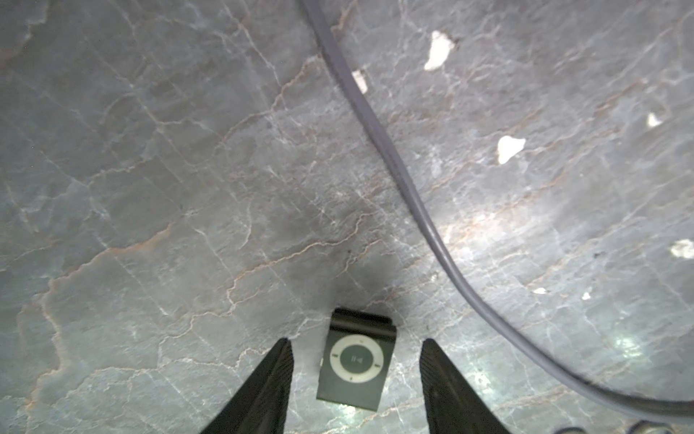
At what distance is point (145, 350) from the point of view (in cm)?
11.7

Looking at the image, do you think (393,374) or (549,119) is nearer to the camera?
(549,119)

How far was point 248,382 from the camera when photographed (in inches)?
2.77

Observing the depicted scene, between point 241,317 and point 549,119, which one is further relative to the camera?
point 241,317

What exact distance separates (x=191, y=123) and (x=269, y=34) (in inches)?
1.60

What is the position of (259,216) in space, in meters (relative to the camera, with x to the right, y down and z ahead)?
(-0.037, 0.001, 0.097)

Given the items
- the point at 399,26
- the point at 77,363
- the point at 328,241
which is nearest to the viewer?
the point at 399,26

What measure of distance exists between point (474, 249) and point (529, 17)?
75mm

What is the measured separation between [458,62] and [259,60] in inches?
2.63

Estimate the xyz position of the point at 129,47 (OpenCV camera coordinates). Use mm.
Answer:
(-76, -53, 82)

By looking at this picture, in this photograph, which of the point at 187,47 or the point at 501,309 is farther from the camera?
the point at 501,309

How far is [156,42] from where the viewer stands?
3.20 inches

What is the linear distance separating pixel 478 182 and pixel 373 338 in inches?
2.82

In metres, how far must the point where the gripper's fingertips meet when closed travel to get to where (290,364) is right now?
0.025

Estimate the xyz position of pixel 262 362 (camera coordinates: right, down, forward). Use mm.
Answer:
(-29, 45, 78)

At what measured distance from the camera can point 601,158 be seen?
0.287ft

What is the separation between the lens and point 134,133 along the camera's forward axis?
0.293 feet

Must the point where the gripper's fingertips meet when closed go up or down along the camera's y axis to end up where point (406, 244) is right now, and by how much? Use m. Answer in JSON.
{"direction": "up", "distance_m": 0.039}

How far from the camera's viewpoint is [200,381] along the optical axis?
12.1 centimetres

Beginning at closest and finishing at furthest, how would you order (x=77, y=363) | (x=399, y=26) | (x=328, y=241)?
1. (x=399, y=26)
2. (x=328, y=241)
3. (x=77, y=363)

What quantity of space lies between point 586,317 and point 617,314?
0.043ft

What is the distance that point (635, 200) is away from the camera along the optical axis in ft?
0.299

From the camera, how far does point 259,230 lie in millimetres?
98

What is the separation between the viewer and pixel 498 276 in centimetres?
10.1

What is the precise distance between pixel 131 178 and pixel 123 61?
0.126 ft

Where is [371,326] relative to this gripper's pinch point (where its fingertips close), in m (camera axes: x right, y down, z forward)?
(0.008, -0.006, 0.008)

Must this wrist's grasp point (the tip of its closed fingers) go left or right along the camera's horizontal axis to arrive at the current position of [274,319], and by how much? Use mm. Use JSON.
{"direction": "left", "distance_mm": 36}
